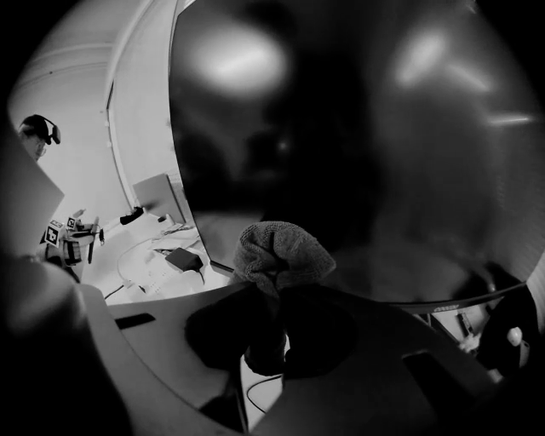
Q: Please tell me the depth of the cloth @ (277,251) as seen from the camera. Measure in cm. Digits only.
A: 9.5
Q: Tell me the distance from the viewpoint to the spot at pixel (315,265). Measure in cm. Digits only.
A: 8.8
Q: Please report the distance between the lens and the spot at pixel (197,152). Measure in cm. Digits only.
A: 10.2
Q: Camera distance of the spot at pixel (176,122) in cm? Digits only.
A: 9.4
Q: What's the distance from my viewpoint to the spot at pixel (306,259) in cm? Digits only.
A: 8.9
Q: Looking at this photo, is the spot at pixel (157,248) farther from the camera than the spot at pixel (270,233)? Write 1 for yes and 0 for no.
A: 1
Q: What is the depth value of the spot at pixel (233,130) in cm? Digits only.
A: 8.2
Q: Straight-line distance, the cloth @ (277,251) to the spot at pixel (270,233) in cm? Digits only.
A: 1.5
